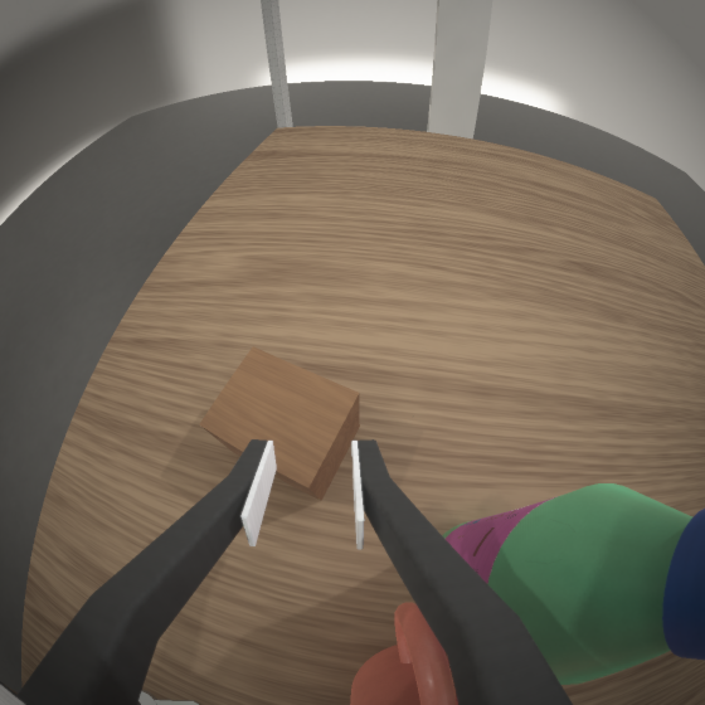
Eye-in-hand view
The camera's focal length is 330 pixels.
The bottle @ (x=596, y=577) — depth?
0.041 m.
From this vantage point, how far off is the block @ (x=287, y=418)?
0.149 m.
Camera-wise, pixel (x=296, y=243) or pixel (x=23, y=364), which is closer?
Pixel (x=296, y=243).
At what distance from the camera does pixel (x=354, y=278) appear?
0.264 m.
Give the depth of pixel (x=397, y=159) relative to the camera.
0.392 m.
